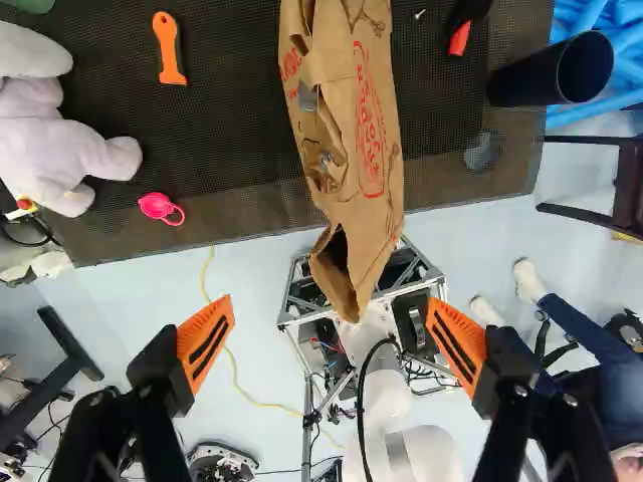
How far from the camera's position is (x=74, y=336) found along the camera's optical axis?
138.2cm

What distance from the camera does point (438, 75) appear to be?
44.0cm

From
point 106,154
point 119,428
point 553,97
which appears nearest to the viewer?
point 119,428

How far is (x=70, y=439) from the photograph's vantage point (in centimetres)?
8.3

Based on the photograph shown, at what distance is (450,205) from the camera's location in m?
0.55

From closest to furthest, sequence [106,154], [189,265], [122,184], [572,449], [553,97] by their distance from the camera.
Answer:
[572,449], [553,97], [106,154], [122,184], [189,265]

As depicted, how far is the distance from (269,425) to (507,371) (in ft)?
7.28

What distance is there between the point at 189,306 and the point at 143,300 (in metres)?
0.24

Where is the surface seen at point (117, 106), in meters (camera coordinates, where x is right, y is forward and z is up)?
(-0.392, 0.429, 0.264)

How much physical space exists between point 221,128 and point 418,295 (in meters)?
0.71

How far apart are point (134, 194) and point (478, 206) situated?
1407 millimetres

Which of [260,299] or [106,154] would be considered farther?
[260,299]

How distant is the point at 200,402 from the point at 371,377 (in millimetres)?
1668

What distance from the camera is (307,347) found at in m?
0.87

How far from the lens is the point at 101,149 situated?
39.6 cm

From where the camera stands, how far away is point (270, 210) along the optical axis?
524mm

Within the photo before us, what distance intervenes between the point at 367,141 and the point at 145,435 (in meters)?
0.35

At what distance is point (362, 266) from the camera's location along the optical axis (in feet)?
0.91

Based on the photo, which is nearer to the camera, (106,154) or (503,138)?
(106,154)

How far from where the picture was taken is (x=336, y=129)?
197 millimetres

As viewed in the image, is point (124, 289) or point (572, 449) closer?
point (572, 449)

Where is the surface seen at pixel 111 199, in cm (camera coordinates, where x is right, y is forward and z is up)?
(-46.1, 49.6, 10.8)

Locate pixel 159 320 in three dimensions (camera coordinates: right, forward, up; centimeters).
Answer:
(-99.3, 138.0, -40.7)
